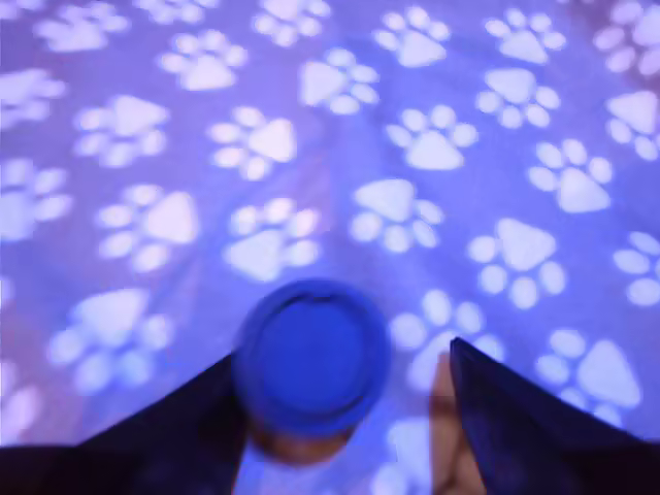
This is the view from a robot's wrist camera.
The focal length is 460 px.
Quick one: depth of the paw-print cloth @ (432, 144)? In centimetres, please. 17.8 cm.
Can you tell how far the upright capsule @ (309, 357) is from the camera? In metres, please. 0.105 m.
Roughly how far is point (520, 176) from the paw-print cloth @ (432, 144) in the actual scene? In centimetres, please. 3.4 cm.
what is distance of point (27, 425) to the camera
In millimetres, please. 132 mm.
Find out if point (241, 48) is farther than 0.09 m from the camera Yes.
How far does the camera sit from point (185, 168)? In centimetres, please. 17.0 cm.
